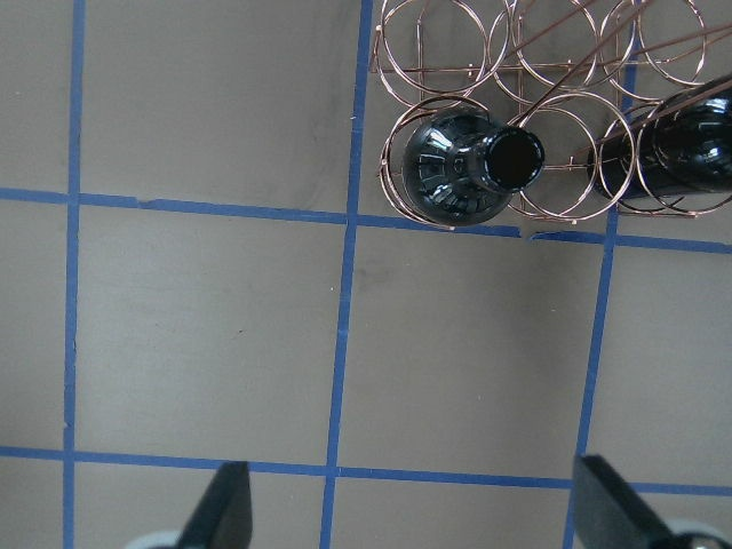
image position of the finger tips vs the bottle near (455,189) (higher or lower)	lower
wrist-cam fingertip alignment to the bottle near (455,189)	right: 36 mm; up: 93 mm
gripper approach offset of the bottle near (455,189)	145 mm
